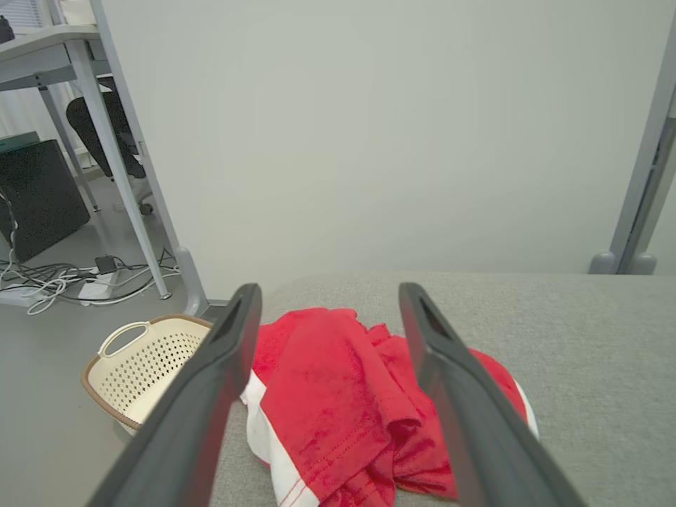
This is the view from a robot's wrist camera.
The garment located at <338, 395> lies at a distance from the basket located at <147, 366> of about 736 mm.
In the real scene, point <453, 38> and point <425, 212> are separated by 302 mm, point to point.
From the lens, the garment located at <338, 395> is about 199 mm away.
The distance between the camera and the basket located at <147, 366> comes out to 768 mm.
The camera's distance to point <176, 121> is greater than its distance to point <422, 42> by 136 mm.
